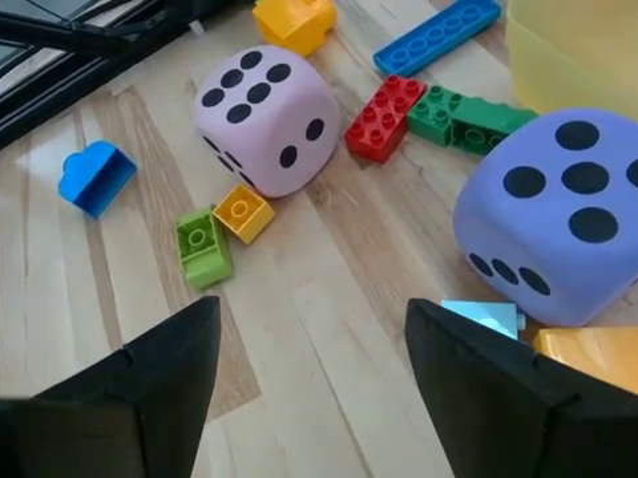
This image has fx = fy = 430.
<question>If objects were handed over in order from the top of the image to the bottom, which of the purple die at pixel (576, 210) or the orange-yellow block at pixel (295, 21) would be handed over first?</question>
<answer>the orange-yellow block</answer>
<question>In the camera image, which one lacks the other on its right side: the purple die at pixel (576, 210) or the red block at pixel (375, 133)?</question>
<answer>the purple die</answer>
<question>To slide the orange-yellow block at pixel (295, 21) toward the purple die at pixel (576, 210), which way should I push it, right or left, from the camera's view?</question>
<answer>right</answer>
